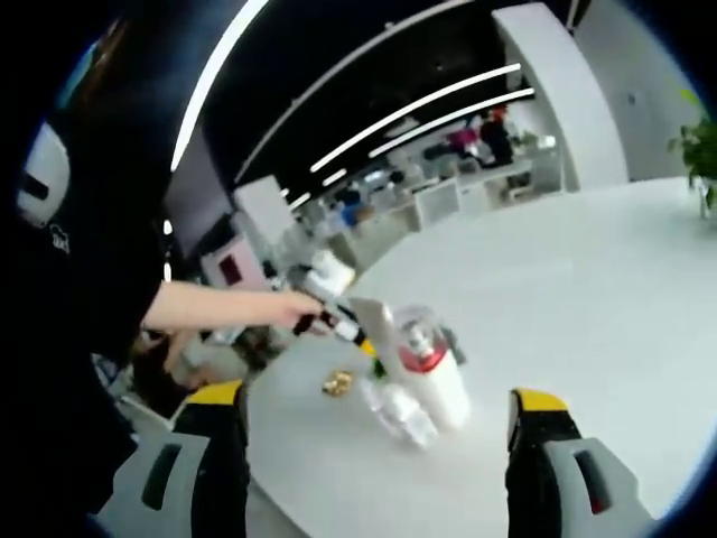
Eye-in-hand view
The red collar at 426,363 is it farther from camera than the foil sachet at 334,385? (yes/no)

no

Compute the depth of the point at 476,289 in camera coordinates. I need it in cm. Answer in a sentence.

The camera sees the point at 476,289 at a depth of 48.7 cm.

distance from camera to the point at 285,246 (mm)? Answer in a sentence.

Looking through the camera, the point at 285,246 is about 3993 mm away.

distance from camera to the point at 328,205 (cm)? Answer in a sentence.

The point at 328,205 has a depth from the camera of 490.4 cm.

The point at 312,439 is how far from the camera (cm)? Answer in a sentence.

Looking through the camera, the point at 312,439 is about 31.2 cm away.

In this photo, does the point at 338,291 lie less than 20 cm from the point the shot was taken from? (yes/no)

no

